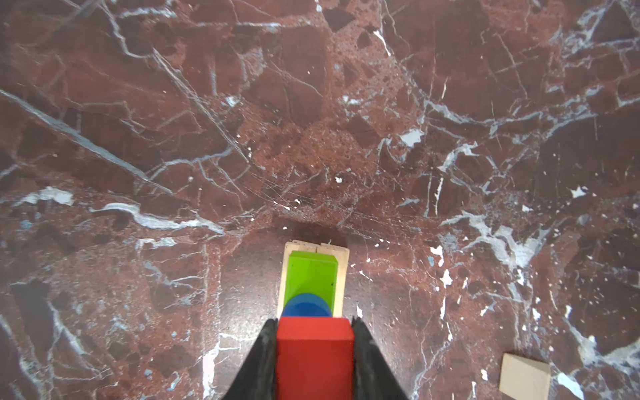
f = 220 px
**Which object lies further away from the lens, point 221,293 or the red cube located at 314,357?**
point 221,293

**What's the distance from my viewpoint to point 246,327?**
20.2 centimeters

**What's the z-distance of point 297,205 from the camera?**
20.9 centimeters

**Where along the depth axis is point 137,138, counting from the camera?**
21.5 centimeters

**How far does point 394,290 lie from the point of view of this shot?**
20.2 centimeters

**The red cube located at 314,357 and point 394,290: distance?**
14.1 centimeters

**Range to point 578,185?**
20.6 centimeters

